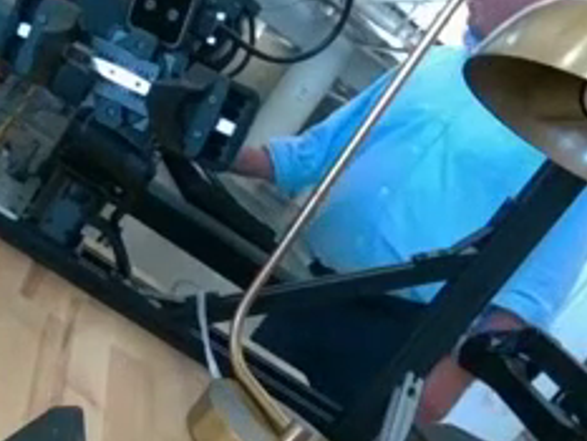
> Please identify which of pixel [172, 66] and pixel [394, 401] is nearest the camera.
pixel [172, 66]
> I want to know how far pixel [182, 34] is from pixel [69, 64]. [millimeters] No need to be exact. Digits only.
87
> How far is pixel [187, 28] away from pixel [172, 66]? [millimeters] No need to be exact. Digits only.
29
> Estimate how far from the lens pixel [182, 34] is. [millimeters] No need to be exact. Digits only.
569
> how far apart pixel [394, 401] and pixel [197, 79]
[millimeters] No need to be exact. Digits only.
332
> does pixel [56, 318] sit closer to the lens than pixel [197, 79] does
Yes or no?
yes
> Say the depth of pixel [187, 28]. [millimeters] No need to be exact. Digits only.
567
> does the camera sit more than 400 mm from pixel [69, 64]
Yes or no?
yes
